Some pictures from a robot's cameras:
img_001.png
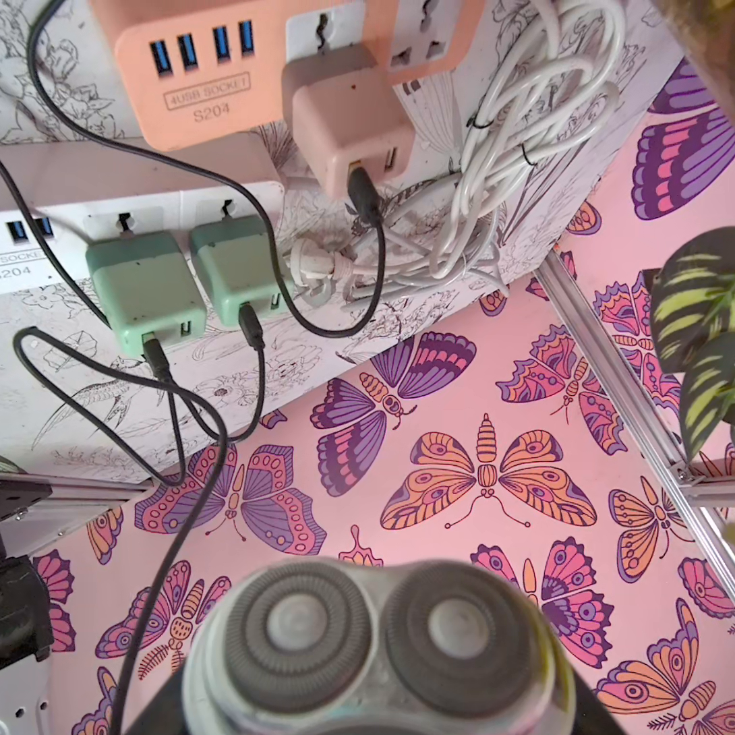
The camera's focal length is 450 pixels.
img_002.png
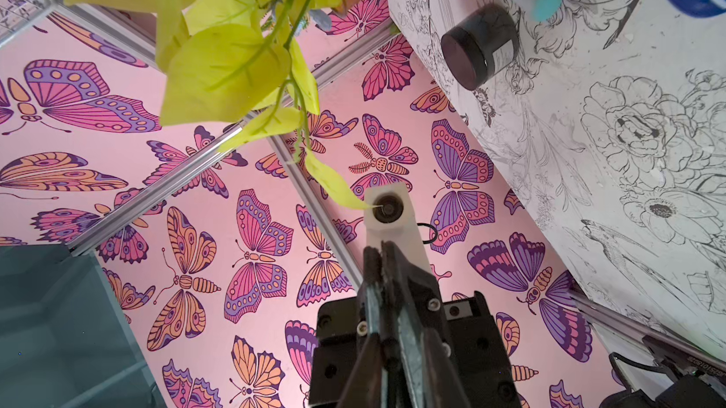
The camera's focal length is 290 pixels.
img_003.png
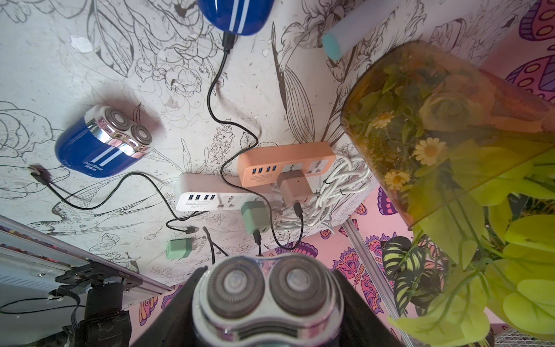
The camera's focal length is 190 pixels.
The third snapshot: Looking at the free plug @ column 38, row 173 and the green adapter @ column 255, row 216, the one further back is the green adapter.
